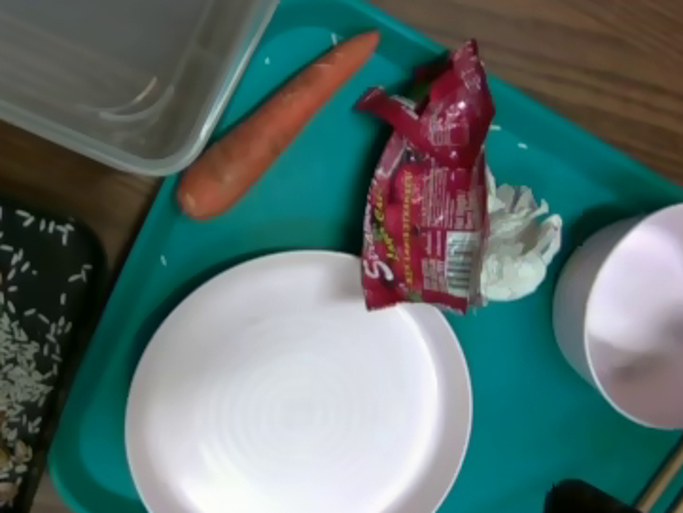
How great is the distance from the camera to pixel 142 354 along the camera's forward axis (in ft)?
1.04

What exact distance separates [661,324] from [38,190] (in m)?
0.36

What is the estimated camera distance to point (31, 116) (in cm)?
28.0

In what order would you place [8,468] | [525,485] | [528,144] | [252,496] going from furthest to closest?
1. [525,485]
2. [528,144]
3. [252,496]
4. [8,468]

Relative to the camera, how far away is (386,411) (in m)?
0.35

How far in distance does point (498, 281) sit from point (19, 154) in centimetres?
25.3

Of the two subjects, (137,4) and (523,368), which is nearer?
(137,4)

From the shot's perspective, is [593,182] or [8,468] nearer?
[8,468]

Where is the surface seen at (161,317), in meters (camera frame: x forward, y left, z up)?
(0.316, 0.096, -0.032)

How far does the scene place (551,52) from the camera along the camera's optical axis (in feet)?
1.20

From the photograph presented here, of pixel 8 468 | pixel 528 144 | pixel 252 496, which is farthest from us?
pixel 528 144

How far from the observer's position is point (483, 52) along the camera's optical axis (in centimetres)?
35.3

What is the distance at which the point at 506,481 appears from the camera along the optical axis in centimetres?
38.6

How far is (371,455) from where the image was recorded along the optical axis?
1.151ft

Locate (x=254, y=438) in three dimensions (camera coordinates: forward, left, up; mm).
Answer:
(332, 48, -100)

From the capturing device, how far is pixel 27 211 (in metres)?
0.29

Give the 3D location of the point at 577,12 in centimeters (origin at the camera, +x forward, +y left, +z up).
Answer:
(36.6, -12.8, 13.4)

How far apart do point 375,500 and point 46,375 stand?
0.20 meters

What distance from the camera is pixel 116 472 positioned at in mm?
319

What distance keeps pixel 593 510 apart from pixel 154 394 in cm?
26.0

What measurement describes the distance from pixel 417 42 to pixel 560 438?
24.9 centimetres

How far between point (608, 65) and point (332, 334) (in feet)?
0.71

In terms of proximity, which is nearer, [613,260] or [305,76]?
[305,76]
